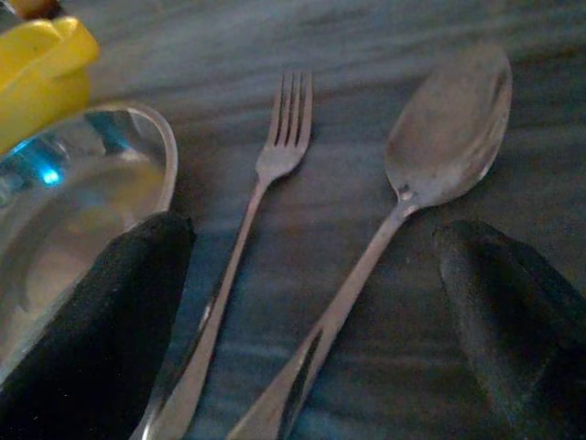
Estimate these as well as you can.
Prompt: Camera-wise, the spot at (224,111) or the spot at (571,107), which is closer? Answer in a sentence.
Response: Looking at the spot at (224,111) and the spot at (571,107), the camera sits closer to the spot at (571,107).

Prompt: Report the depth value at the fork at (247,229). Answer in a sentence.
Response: The fork at (247,229) appears at a camera distance of 15.1 cm.

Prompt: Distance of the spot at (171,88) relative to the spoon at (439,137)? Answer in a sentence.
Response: The Euclidean distance from the spoon at (439,137) to the spot at (171,88) measures 17.5 cm.

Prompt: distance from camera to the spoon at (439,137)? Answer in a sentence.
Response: Relative to the camera, the spoon at (439,137) sits at a depth of 14.2 cm.

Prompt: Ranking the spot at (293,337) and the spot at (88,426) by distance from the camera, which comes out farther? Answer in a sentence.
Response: Checking the spot at (293,337) against the spot at (88,426), the farther from the camera turns out to be the spot at (293,337).

